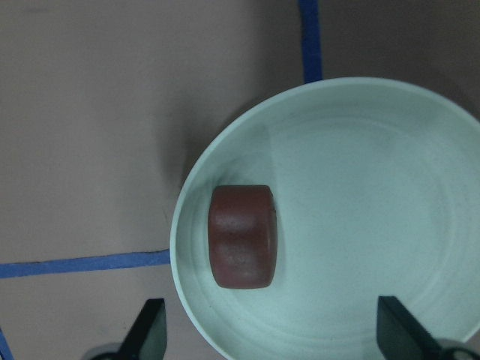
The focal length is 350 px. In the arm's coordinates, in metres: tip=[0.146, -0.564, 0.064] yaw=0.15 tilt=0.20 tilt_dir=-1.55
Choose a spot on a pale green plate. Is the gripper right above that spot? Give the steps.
Pale green plate: pixel (367, 161)
Where the gripper would land: (266, 272)
Error right in the image ≈ 0.061 m
Error up in the image ≈ 0.053 m
Image right, in the arm's axes = (cos(yaw), sin(yaw)) = (cos(0.15), sin(0.15)) = (0.989, 0.149)
Image up, in the arm's axes = (-sin(yaw), cos(yaw)) = (-0.149, 0.989)
Move = error right * image right + error up * image up = 0.061 * (0.989, 0.149) + 0.053 * (-0.149, 0.989) = (0.052, 0.062) m
New position = tip + move = (0.146, -0.564) + (0.052, 0.062) = (0.198, -0.502) m
Length of the move = sqrt(0.052^2 + 0.062^2) = 0.081 m
Lined up (within 0.02 m)? 0.081 >= 0.02, so no
